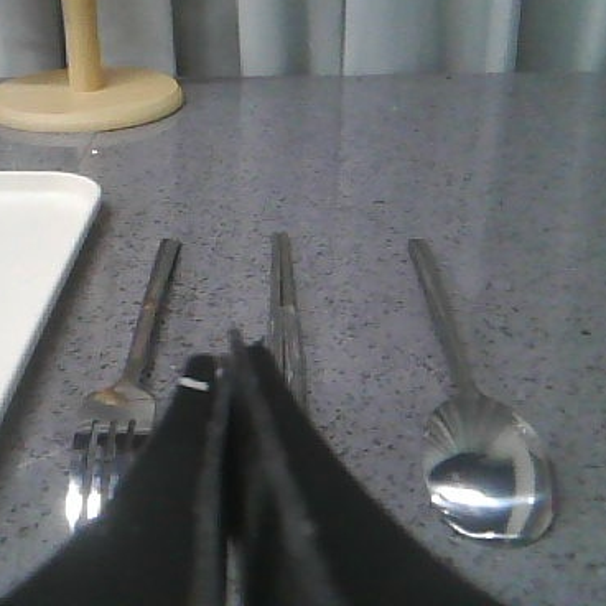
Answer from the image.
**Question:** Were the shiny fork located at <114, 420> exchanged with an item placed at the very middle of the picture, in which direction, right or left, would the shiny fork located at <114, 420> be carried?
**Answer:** Right.

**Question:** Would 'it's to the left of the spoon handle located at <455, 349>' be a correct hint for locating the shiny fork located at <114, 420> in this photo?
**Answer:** Yes.

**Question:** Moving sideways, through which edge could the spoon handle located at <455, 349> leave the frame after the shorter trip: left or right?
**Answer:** Right.

